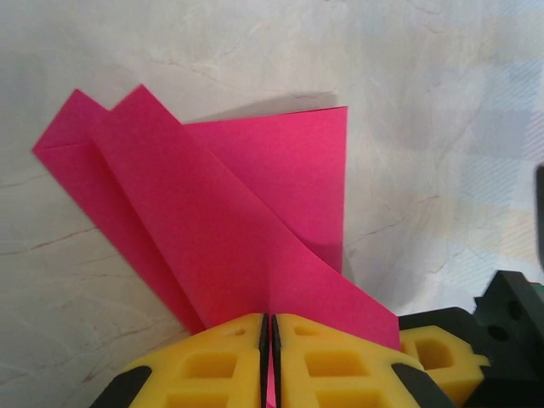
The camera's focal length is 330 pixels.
Find the distance between the spot at (184, 19) and the camera.
1: 4 centimetres
2: 12 centimetres
3: 2 centimetres
4: 7 centimetres
4
Find the distance between the spot at (484, 47) and the camera.
1: 37 centimetres
2: 9 centimetres
3: 18 centimetres
3
Find the distance between the spot at (122, 21) and the camera.
1: 12 centimetres
2: 6 centimetres
3: 22 centimetres
4: 42 centimetres
2
Find the distance between the spot at (486, 202) and the camera.
1: 82 centimetres
2: 45 centimetres
3: 24 centimetres
3
Find the distance between the spot at (496, 19) and the camera.
1: 6 centimetres
2: 13 centimetres
3: 9 centimetres
4: 19 centimetres
4
Find the distance between the spot at (251, 349) and the camera.
1: 7 centimetres
2: 30 centimetres
3: 14 centimetres
1
Quick one: depth of the spot at (474, 277)?
1: 26 centimetres
2: 44 centimetres
1
